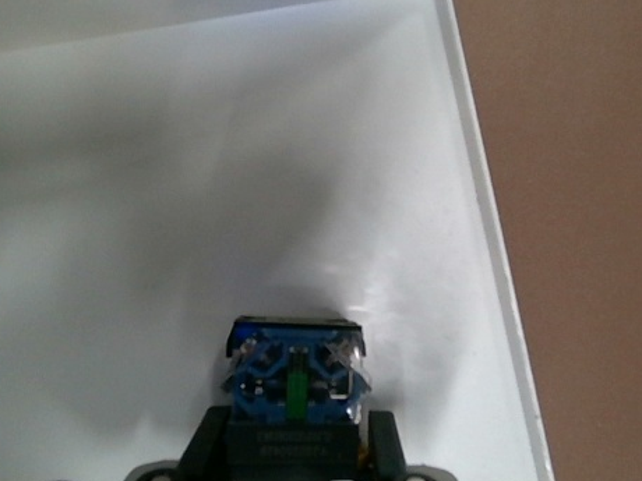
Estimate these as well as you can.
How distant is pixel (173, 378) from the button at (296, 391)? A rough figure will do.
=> About 5 cm, straight-line.
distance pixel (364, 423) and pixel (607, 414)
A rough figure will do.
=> Somewhere around 13 cm.
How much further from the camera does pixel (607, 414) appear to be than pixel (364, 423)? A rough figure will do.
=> Looks like 6 cm.
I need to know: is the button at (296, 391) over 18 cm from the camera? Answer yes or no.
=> No
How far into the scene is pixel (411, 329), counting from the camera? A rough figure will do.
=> It's 18 cm away.
